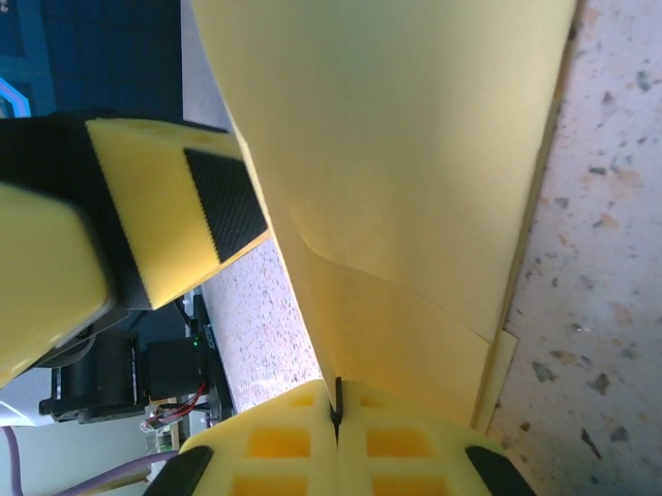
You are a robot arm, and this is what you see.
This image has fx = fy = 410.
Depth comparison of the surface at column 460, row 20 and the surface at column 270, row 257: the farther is the surface at column 270, row 257.
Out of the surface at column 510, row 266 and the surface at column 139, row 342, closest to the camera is the surface at column 510, row 266.
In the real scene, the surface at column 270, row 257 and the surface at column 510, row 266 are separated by 16 centimeters, point to point.
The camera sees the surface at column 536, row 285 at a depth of 7 centimeters.
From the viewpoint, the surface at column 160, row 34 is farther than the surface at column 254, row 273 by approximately 32 centimeters.
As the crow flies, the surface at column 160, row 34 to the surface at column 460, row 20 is 63 centimeters.
